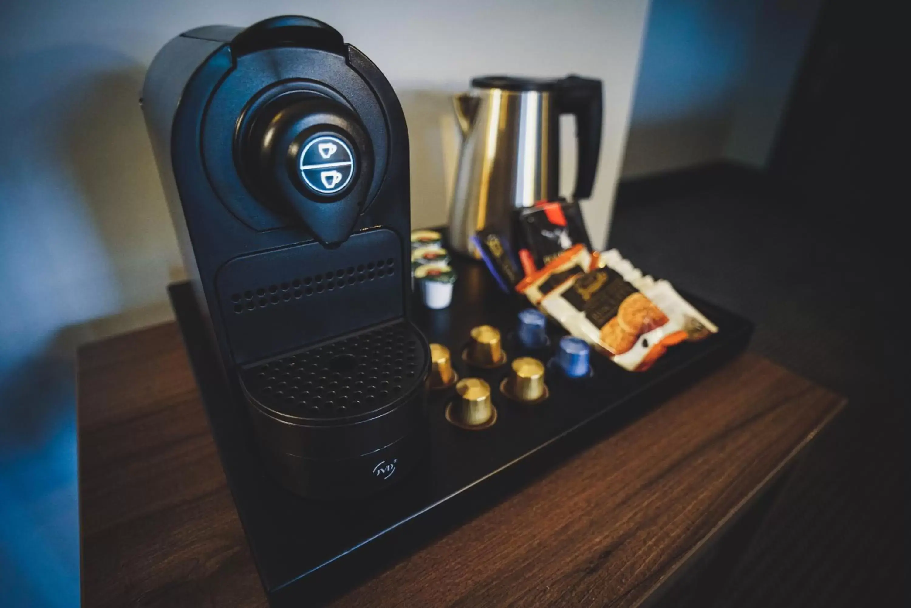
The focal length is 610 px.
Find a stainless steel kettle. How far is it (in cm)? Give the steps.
Pixel: (518, 148)
Edge pixels: (449, 243), (577, 76)
Size in pixels = √((577 − 449)² + (243 − 76)²) = 210 px
Actual size ≈ 19.8 cm
Depth = focal length × actual size ÷ size in pixels = 610 × 19.8 ÷ 210 = 57.5 cm
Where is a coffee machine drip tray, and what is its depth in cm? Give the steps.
Pixel: (342, 411)
Edge pixels: (260, 453), (427, 366)
Size in pixels = √((427 − 260)² + (453 − 366)²) = 188 px
Actual size ≈ 10.5 cm
Depth = focal length × actual size ÷ size in pixels = 610 × 10.5 ÷ 188 = 34.1 cm
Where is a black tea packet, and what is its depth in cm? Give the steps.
Pixel: (551, 230)
Edge pixels: (522, 237), (583, 222)
Size in pixels = √((583 − 522)² + (237 − 222)²) = 63 px
Actual size ≈ 5.7 cm
Depth = focal length × actual size ÷ size in pixels = 610 × 5.7 ÷ 63 = 55.2 cm
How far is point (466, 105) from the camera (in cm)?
56.8
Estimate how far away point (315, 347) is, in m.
0.370
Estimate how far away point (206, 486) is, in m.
0.389
